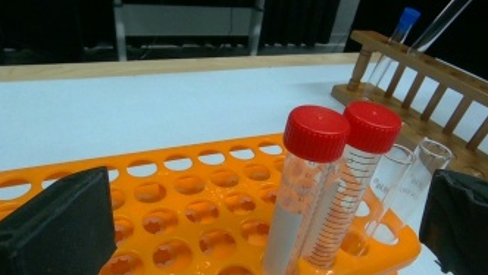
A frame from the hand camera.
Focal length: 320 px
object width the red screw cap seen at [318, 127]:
1.9 centimetres
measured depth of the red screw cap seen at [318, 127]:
9.9 centimetres
